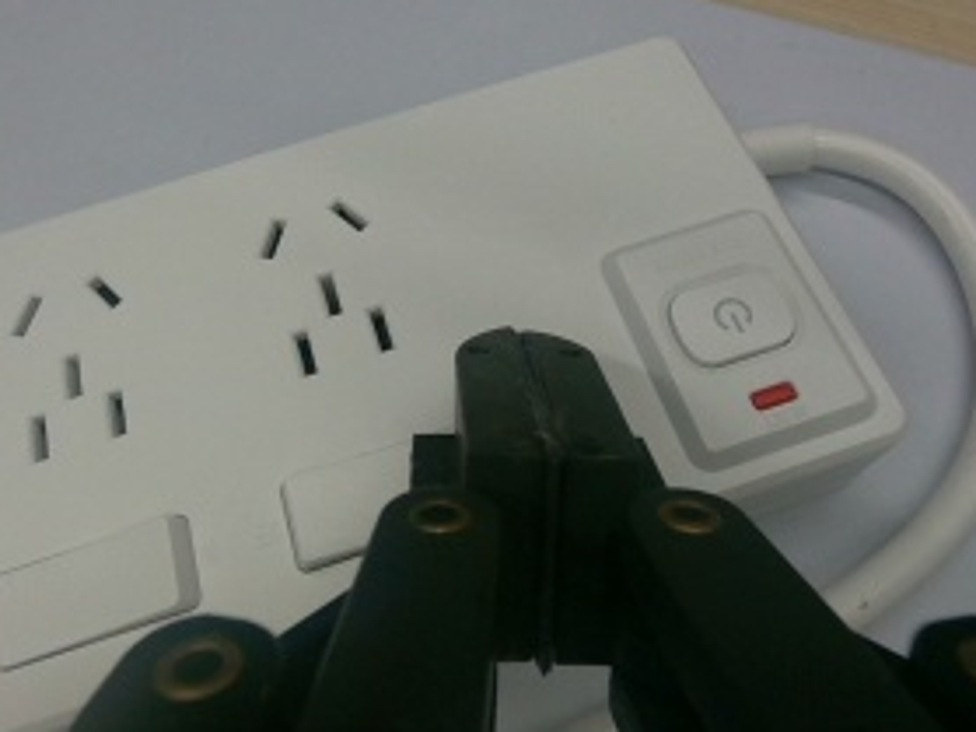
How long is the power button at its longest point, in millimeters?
17
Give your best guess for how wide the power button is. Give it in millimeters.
12
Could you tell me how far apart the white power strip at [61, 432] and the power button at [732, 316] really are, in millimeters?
107
